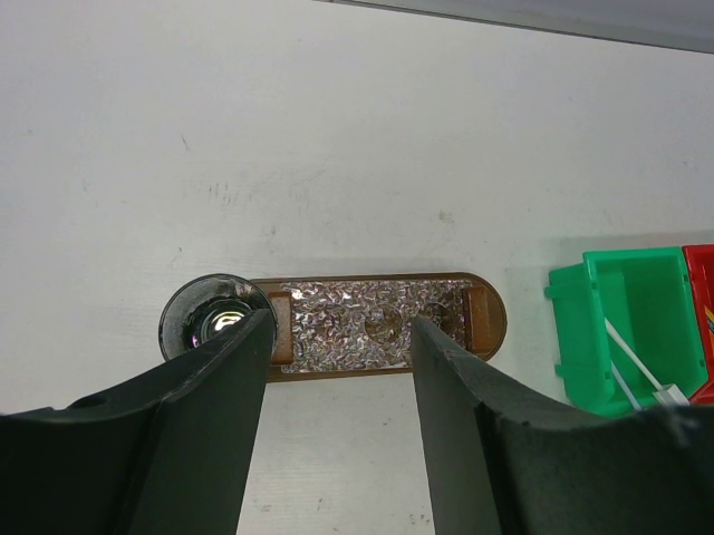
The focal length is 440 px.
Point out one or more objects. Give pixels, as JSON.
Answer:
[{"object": "clear crinkly insert", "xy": [368, 323]}, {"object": "tray", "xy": [493, 323]}]

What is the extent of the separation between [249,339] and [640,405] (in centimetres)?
48.8

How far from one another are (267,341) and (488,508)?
9.5cm

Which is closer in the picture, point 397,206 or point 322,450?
point 322,450

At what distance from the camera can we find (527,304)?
505 mm

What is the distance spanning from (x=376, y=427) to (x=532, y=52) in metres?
0.499

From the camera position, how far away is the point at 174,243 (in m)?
0.445

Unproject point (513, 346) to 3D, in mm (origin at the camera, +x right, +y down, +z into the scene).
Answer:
(180, 83, 494)

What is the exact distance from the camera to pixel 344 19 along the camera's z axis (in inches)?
20.30

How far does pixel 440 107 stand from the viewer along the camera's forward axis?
52.2cm

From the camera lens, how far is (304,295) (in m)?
0.369

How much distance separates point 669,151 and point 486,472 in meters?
0.677

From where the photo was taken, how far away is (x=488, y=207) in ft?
1.686

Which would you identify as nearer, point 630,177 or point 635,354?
point 635,354

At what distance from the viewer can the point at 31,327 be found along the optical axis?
16.15 inches

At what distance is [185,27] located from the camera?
480 millimetres

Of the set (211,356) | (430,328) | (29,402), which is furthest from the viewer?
(29,402)

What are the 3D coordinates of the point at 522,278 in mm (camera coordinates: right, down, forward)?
(195, 7, 509)
